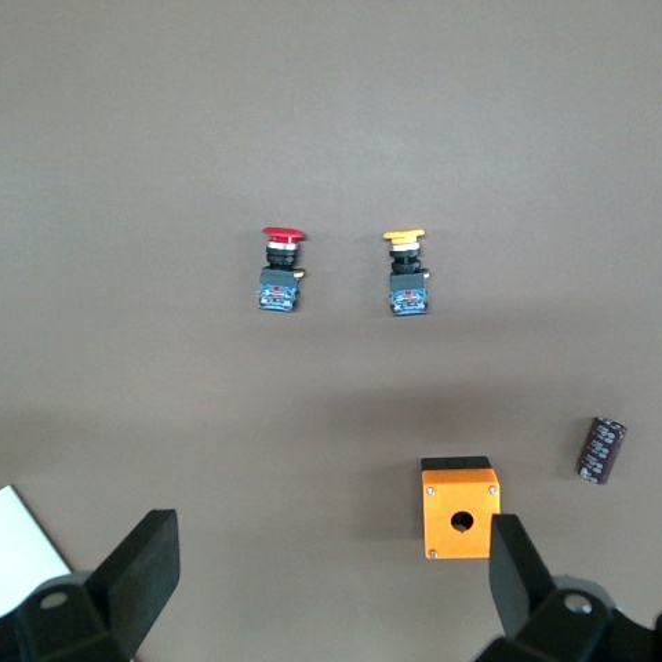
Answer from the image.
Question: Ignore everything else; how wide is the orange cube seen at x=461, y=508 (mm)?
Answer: Approximately 74mm.

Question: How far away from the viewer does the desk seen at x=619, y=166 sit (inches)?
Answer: 19.7in from the camera.

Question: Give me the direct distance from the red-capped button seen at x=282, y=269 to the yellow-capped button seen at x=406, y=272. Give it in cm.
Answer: Around 11.8cm.

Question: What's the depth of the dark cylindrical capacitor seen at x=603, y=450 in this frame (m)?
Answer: I'd say 0.529m.

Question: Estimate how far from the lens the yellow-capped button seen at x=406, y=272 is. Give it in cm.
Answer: Somewhere near 50.3cm.

